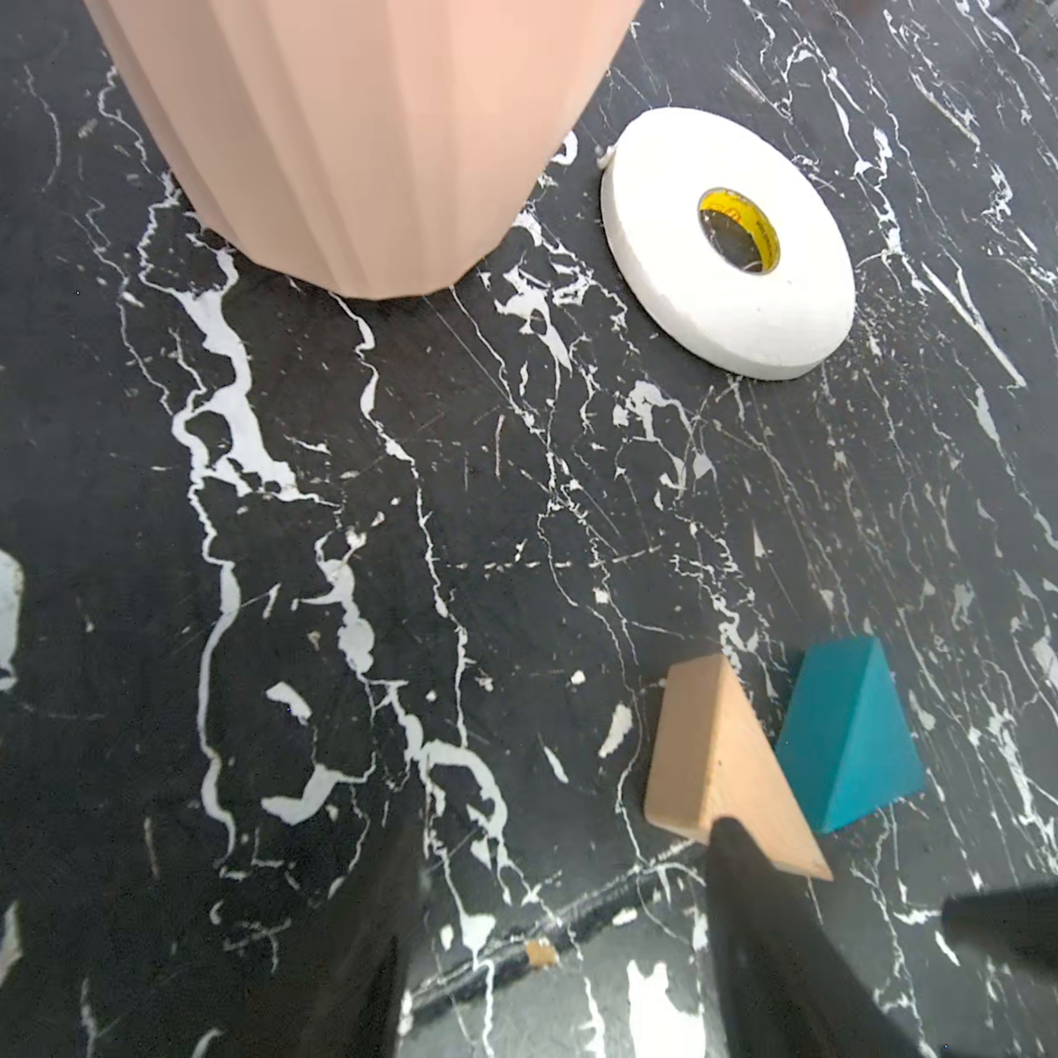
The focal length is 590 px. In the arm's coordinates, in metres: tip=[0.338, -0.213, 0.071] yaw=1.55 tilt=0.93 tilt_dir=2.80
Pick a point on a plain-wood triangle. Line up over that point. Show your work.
Plain-wood triangle: pixel (721, 759)
Where the gripper would land: (472, 826)
Error right in the image ≈ 0.054 m
Error up in the image ≈ 0.014 m
Image right, in the arm's axes = (cos(yaw), sin(yaw)) = (cos(1.55), sin(1.55)) = (0.021, 1.000)
Image up, in the arm's axes = (-sin(yaw), cos(yaw)) = (-1.000, 0.021)
Move = error right · image right + error up · image up = 0.054 · (0.021, 1.000) + 0.014 · (-1.000, 0.021) = (-0.013, 0.054) m
New position = tip + move = (0.338, -0.213) + (-0.013, 0.054) = (0.325, -0.159) m
Distance to move = √((-0.013)² + 0.054²) = 0.056 m
Lined up before moving (within 0.02 m)? 0.056 ≥ 0.02, so no
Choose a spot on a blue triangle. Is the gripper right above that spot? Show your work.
Blue triangle: pixel (852, 733)
Where the gripper would land: (472, 826)
Error right in the image ≈ 0.093 m
Error up in the image ≈ 0.020 m
Image right, in the arm's axes = (cos(yaw), sin(yaw)) = (cos(1.55), sin(1.55)) = (0.021, 1.000)
Image up, in the arm's axes = (-sin(yaw), cos(yaw)) = (-1.000, 0.021)
Move = error right · image right + error up · image up = 0.093 · (0.021, 1.000) + 0.020 · (-1.000, 0.021) = (-0.018, 0.093) m
New position = tip + move = (0.338, -0.213) + (-0.018, 0.093) = (0.320, -0.120) m
Distance to move = √((-0.018)² + 0.093²) = 0.095 m
Lined up (within 0.02 m)? 0.095 ≥ 0.02, so no
